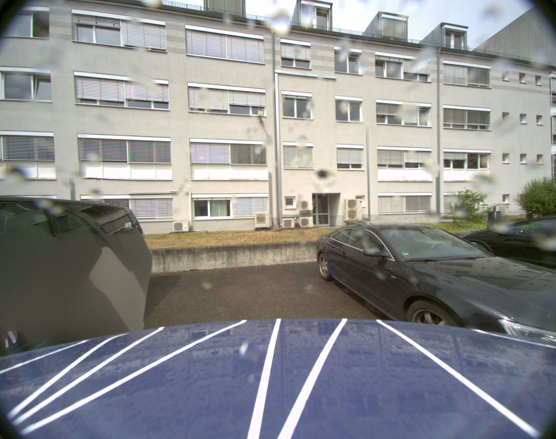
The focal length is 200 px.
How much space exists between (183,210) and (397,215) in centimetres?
1349

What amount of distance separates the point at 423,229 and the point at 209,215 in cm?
1180

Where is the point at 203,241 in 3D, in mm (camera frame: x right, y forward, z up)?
(-3235, 8369, -848)

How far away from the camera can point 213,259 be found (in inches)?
224

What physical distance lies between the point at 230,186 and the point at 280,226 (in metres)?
3.66

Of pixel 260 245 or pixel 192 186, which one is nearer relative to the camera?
pixel 260 245

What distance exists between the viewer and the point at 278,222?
1145 centimetres

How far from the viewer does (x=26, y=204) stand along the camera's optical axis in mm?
10133

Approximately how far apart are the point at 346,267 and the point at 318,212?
1056cm

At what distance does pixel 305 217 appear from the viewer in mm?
11785

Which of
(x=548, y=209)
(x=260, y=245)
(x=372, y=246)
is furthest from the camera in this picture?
(x=548, y=209)

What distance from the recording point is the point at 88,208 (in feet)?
32.4

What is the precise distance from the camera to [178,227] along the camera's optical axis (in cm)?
1031

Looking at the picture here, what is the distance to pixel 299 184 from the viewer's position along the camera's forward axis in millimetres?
11771

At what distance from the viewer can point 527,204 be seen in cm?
1093

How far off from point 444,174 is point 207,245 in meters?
16.1

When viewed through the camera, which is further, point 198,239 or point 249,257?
point 198,239

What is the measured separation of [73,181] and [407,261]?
14.3m

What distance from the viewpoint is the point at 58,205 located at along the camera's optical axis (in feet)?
39.2

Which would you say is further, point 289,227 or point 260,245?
point 289,227

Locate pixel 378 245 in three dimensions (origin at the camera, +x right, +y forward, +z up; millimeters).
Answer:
(1522, 2997, -372)

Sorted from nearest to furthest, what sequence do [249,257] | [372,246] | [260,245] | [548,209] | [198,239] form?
1. [372,246]
2. [249,257]
3. [260,245]
4. [198,239]
5. [548,209]

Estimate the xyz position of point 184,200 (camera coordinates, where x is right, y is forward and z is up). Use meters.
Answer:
(-5.16, 10.62, 1.15)
